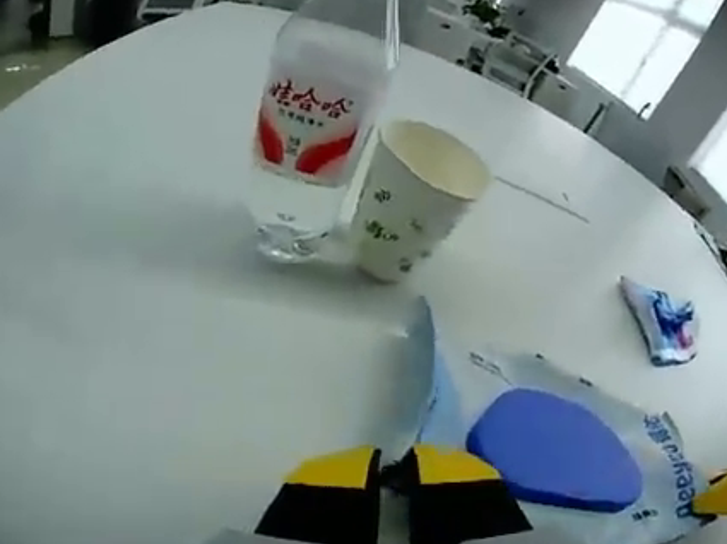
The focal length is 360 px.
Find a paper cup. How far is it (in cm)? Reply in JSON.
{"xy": [414, 195], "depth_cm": 16.6}
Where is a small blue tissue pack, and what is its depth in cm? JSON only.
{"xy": [661, 317], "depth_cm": 30.7}
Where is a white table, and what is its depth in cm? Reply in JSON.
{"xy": [93, 308], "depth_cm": 13.5}
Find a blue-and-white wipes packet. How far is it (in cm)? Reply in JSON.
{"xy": [555, 447], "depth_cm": 15.0}
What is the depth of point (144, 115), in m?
0.240
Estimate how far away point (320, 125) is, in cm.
13.7
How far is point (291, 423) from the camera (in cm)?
14.8
